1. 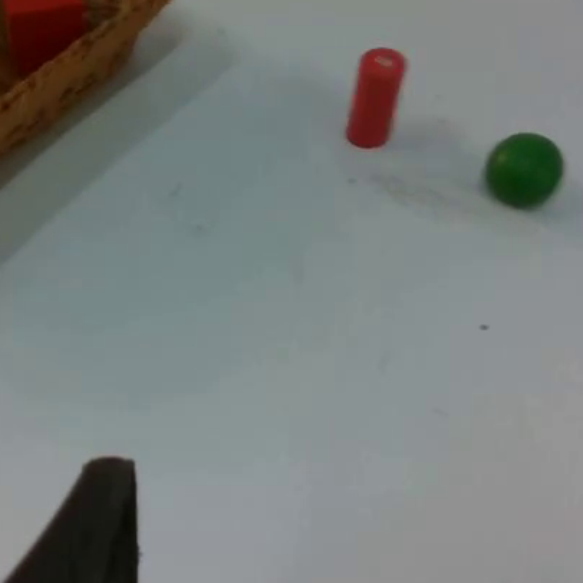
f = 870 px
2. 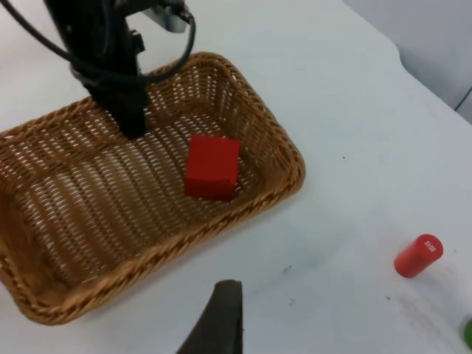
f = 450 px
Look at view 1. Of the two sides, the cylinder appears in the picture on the right.
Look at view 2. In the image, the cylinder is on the right.
